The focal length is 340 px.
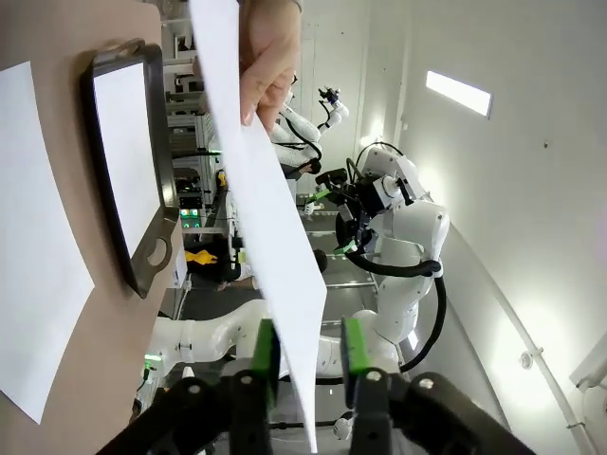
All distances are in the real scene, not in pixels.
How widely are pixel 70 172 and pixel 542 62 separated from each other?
2.25 meters

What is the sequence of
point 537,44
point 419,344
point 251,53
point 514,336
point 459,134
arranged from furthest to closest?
point 419,344
point 459,134
point 514,336
point 537,44
point 251,53

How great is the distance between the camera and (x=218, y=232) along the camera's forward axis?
243.9 centimetres

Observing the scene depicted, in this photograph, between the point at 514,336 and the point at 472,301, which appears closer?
the point at 514,336

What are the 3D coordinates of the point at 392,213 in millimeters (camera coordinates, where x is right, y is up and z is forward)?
(196, 34, 725)

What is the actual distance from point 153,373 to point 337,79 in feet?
15.28

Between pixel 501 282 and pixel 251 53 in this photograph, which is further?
pixel 501 282

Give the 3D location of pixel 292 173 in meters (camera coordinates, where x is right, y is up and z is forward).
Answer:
(-0.062, 0.379, 2.315)

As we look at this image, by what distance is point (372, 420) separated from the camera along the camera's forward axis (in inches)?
3.24

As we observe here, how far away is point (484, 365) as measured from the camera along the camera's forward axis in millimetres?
2279

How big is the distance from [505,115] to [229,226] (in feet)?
6.84

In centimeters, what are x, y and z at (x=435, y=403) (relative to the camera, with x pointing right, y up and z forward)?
(3.9, -5.1, 8.6)

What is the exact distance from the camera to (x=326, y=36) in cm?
426.6

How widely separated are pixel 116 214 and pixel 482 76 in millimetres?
2600

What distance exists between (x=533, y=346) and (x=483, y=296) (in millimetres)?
677

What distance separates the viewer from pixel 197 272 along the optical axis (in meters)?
2.53

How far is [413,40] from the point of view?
3120 mm

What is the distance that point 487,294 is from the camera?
7.532ft

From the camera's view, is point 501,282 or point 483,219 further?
point 483,219

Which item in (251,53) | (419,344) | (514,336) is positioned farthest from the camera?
(419,344)

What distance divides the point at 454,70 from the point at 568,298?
202.0 centimetres

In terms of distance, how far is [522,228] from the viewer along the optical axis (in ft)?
6.23

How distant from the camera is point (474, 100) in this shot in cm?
225.4
